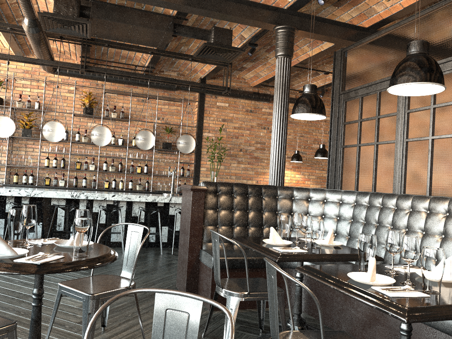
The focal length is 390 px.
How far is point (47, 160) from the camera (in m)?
7.92
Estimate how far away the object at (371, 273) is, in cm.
200.1
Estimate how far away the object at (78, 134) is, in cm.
815.9
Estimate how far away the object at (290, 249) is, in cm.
281.3
